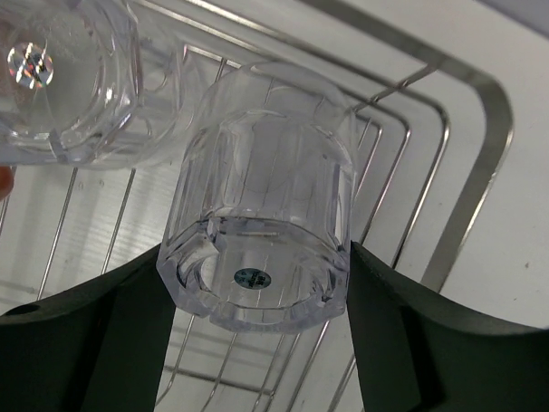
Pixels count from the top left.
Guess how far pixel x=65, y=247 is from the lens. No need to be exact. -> around 0.23 m
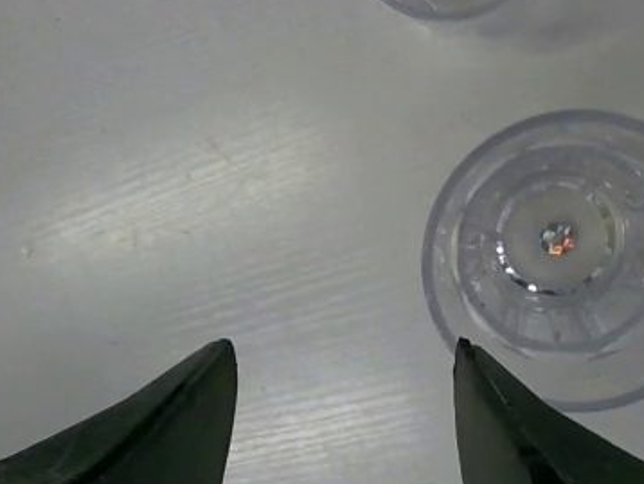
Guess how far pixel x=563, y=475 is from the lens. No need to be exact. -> around 0.08 m
